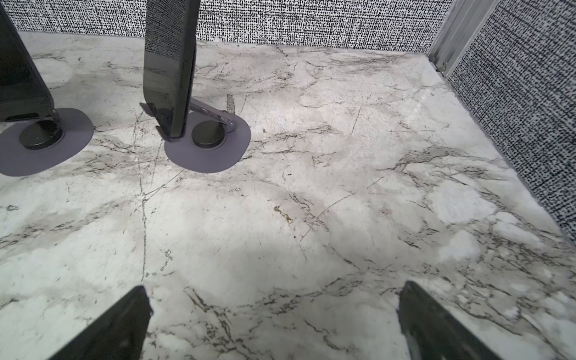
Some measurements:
Q: If I'm looking through this camera, how far away is the grey phone stand located at (208, 157)? A rough figure will do. Reply in plain English.
A: The grey phone stand located at (208, 157) has a depth from the camera of 22 centimeters.
Q: Depth to pixel (222, 65), please. A rough figure will do. Reply in plain English.
A: Along the camera's viewing axis, pixel (222, 65) is 31 centimeters out.
Q: how far away is pixel (441, 154) from the camera in this shot
A rough figure will do. Reply in plain English.
A: The distance between the lens and pixel (441, 154) is 26 centimeters.
